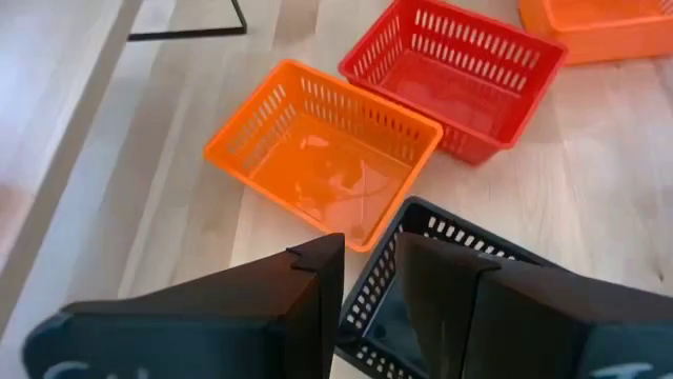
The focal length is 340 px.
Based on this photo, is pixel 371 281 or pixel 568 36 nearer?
pixel 371 281

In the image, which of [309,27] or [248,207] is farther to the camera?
[309,27]

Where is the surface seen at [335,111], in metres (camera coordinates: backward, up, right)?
(-0.305, 0.074, -0.003)

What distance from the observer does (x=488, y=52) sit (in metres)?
0.308

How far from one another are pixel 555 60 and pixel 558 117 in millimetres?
61

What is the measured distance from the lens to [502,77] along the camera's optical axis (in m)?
0.318

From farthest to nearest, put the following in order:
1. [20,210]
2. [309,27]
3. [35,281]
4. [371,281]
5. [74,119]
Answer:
1. [309,27]
2. [35,281]
3. [371,281]
4. [74,119]
5. [20,210]

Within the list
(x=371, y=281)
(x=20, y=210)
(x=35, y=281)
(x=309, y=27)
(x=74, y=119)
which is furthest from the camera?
(x=309, y=27)

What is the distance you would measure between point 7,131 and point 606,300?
243 millimetres

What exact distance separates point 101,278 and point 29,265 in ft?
0.479

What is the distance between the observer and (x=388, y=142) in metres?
0.296

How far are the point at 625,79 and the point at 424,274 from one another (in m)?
0.375

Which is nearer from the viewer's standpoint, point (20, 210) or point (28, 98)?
point (20, 210)

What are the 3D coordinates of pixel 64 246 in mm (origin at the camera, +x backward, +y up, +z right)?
(-294, -46, -240)

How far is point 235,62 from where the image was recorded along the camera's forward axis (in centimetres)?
37.4

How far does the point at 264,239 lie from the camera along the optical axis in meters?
0.284

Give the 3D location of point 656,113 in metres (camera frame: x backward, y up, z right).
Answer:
(-0.308, 0.073, 0.290)

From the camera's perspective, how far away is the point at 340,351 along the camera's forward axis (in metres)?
0.206

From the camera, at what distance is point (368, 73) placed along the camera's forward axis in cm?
32.1

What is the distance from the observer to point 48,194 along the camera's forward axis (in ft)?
0.525

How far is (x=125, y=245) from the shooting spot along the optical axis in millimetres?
290

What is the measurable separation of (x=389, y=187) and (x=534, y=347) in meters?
0.250

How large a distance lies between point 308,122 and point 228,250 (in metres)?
0.140
